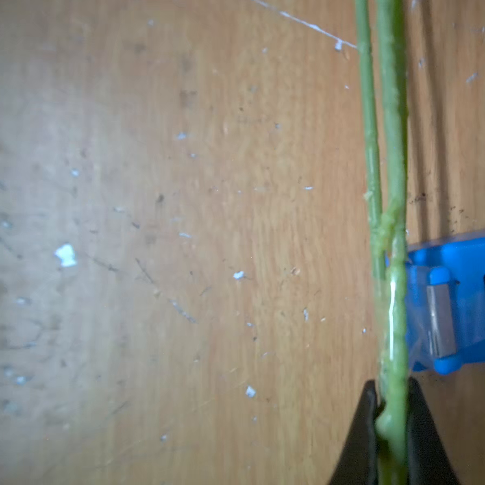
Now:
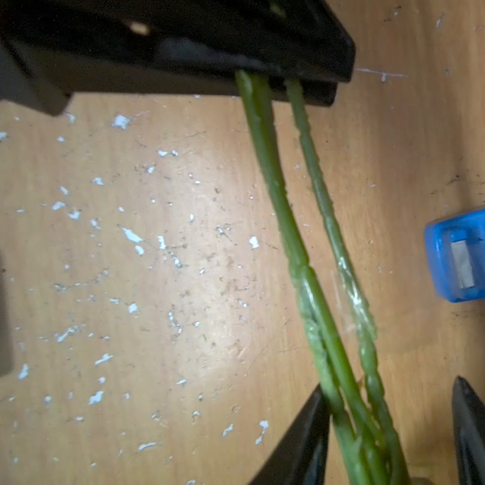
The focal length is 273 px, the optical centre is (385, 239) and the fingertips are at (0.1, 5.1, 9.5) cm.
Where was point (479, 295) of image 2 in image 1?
[459, 361]
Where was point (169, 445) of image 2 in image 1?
out of view
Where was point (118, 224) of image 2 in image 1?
out of view
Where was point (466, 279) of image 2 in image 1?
[447, 339]
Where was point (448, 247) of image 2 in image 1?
[424, 292]
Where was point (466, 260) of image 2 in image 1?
[447, 312]
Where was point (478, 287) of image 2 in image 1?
[459, 351]
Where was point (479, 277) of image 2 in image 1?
[457, 337]
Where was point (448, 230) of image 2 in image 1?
[426, 267]
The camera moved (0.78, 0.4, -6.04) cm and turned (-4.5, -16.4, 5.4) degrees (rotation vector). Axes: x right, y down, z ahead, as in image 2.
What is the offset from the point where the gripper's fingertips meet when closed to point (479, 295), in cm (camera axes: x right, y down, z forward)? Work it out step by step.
Match in image 1: (459, 361)
Lens distortion: small
Without the rotation = (459, 361) rotated by (4.5, 16.4, -5.4) degrees = (560, 339)
Shift in x = 560 - 479 = 81 px
Pixels from centre = 560 - 385 = 175 px
Depth = (focal length × move right - pixels from centre × move ahead) / shift = (273 × 0.78 - 175 × (-6.04)) / 81 = (212.94 - (-1057)) / 81 = 1269.94 / 81 = 15.7 cm
Right of the camera ≈ 5.4 cm
Down from the camera ≈ 3.0 cm
From the fingertips = (right, down, depth) - fingertips = (5.4, 3.0, 15.7) - (0.1, 5.1, 9.5) = (5.3, -2.1, 6.2) cm
Would the fingertips close on that exact spot? no
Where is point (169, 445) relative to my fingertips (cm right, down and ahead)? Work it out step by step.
Match in image 1: out of view, so can't triangulate
Depth by eye ≈ 18.7 cm
Right of the camera ≈ -14.9 cm
Down from the camera ≈ 13.2 cm
From the fingertips = (right, down, depth) - fingertips = (-14.9, 13.2, 18.7) - (0.1, 5.1, 9.5) = (-15.0, 8.1, 9.2) cm
Would the fingertips close on that exact spot? no
